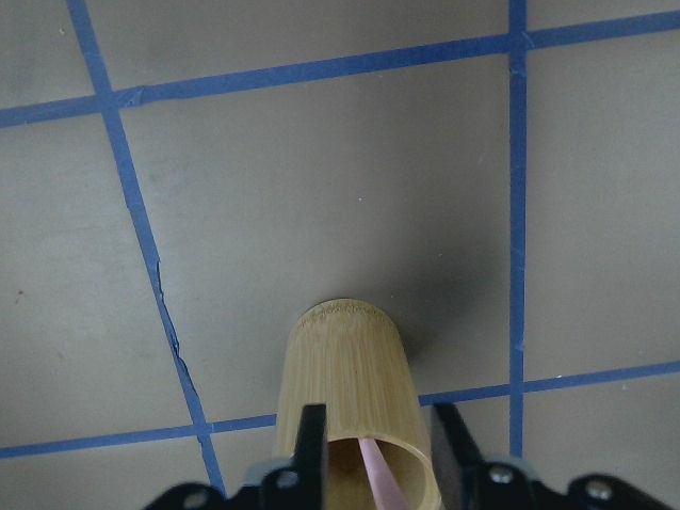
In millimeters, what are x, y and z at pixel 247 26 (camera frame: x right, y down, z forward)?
(-51, -126, 273)

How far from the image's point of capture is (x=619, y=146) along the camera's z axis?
0.991 feet

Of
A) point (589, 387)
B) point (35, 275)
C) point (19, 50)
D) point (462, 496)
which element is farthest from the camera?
point (589, 387)

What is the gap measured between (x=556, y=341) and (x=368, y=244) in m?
0.16

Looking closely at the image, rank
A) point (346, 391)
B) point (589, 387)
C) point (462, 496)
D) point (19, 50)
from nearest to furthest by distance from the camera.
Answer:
point (462, 496), point (346, 391), point (19, 50), point (589, 387)

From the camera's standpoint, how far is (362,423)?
224mm

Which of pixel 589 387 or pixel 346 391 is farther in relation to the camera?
pixel 589 387

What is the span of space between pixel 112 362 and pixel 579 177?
0.34 metres

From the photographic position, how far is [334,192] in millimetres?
309

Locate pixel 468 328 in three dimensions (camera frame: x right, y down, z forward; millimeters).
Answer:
(90, 51, 347)

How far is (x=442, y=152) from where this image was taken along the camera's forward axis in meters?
0.30

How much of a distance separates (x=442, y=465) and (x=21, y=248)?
0.30 metres

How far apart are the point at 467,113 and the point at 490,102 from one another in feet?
0.05

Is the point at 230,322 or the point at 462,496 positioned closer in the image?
the point at 462,496

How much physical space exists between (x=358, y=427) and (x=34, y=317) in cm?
24.6

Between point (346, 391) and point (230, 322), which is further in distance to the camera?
point (230, 322)

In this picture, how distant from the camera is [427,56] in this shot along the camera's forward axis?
281 millimetres

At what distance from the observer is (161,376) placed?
35.6cm

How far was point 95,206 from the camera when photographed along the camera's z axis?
1.013 ft

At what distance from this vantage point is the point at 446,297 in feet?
1.11

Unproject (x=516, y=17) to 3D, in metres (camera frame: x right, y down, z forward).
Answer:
(0.098, -0.132, 0.274)

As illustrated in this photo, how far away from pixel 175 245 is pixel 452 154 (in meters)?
0.18

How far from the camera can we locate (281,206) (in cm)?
31.1
